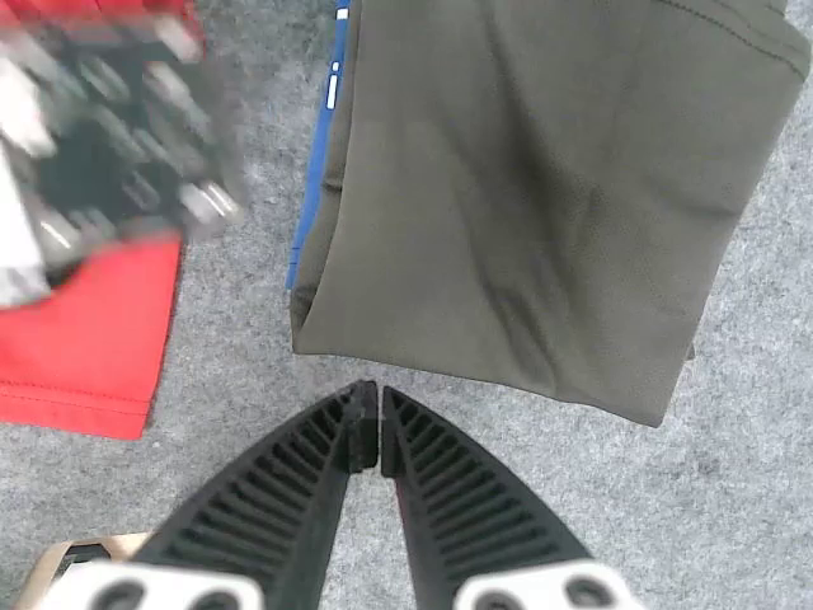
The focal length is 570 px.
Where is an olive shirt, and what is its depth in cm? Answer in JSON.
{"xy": [548, 192], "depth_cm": 20.8}
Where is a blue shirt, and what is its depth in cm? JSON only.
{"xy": [318, 177], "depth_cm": 22.8}
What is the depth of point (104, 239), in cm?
10.5
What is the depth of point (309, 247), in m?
0.209
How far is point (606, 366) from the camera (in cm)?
21.0
